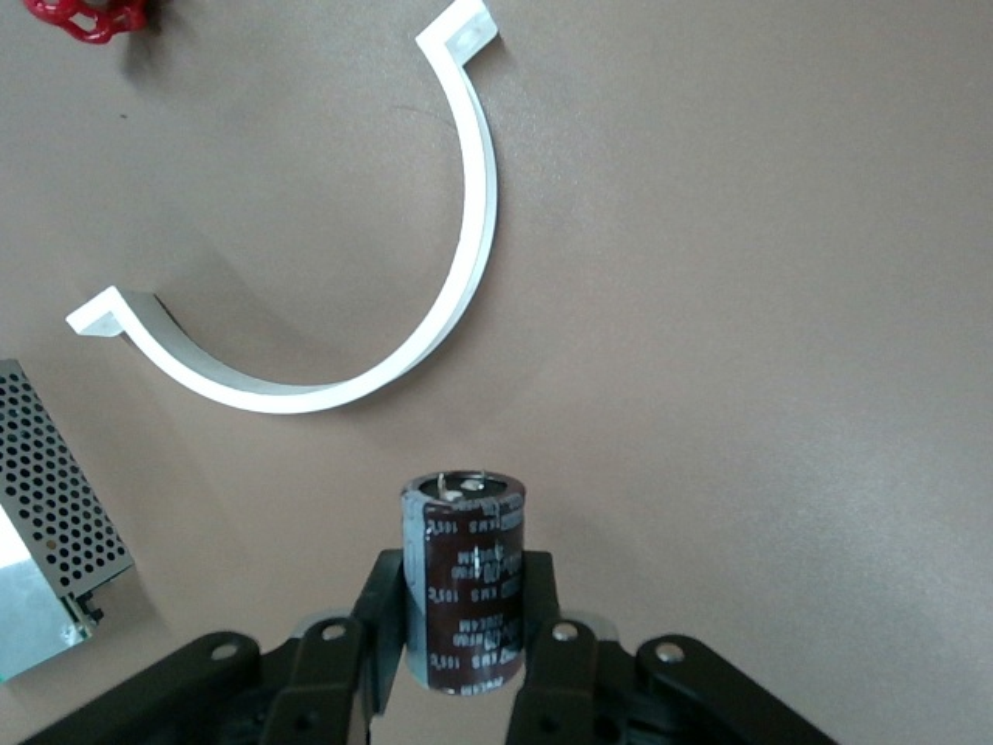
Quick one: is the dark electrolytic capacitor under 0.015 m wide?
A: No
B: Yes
A

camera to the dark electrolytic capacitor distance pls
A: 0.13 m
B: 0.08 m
A

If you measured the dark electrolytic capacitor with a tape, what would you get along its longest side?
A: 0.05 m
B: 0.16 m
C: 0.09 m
A

